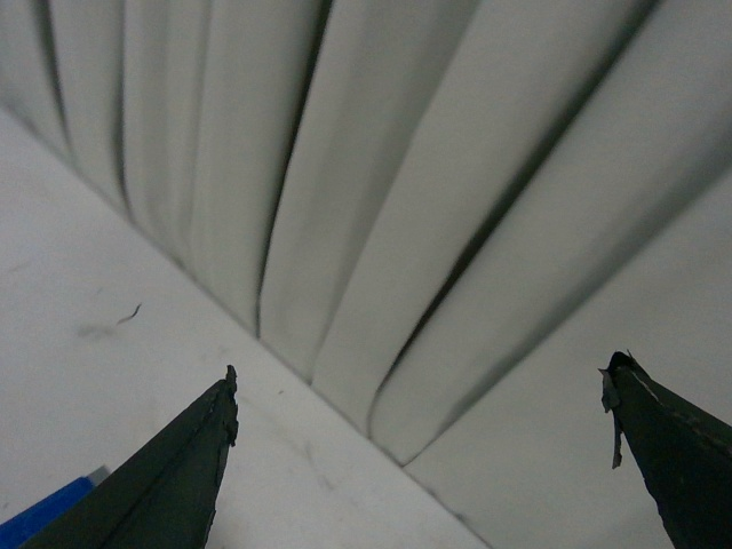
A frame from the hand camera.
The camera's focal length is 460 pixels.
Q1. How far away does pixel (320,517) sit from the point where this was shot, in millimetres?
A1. 396 millimetres.

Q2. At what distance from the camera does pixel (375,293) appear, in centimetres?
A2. 34.7 centimetres.

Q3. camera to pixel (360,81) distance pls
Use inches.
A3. 11.4 inches.

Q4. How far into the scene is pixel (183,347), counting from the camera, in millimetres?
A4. 474 millimetres.

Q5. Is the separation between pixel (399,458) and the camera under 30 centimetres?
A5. No.

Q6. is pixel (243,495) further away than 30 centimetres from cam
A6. Yes.

